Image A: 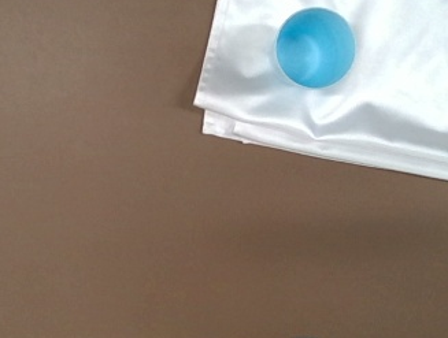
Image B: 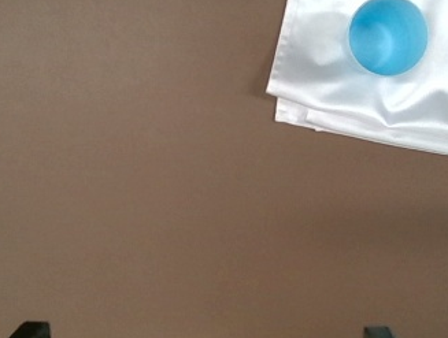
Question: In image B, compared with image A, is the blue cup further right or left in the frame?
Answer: right

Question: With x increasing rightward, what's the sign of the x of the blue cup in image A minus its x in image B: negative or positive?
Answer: negative

